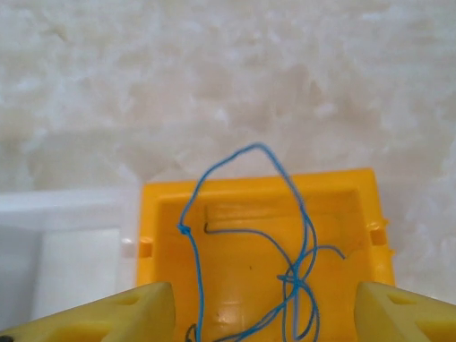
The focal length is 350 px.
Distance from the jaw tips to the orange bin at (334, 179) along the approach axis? 8.9 cm.
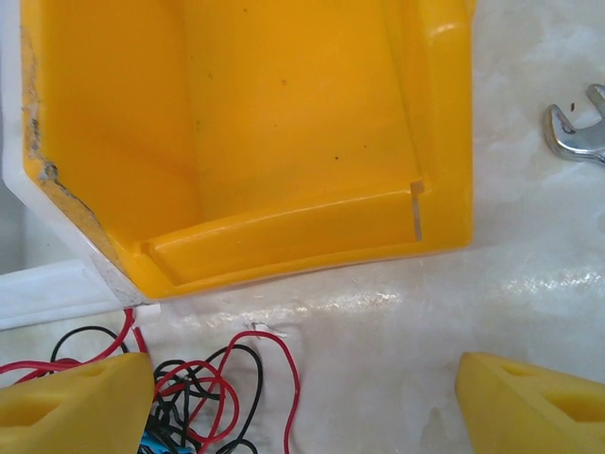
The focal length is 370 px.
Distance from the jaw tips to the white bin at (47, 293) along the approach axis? 6.0 cm.
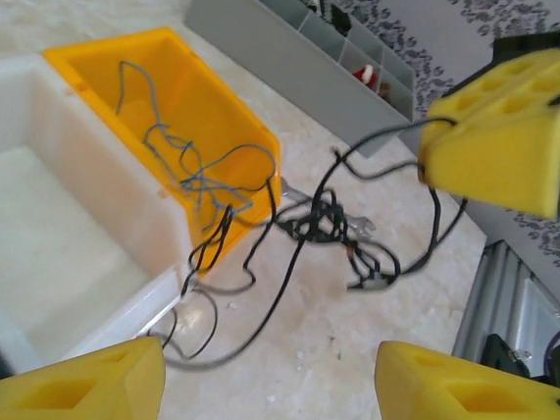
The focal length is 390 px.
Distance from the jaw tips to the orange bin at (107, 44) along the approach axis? 23.8 cm.
